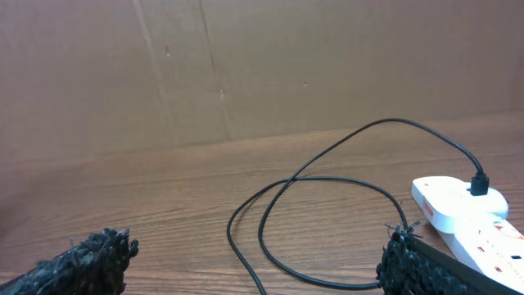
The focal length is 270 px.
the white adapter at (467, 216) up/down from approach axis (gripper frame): 10.1 cm down
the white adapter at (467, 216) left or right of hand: right
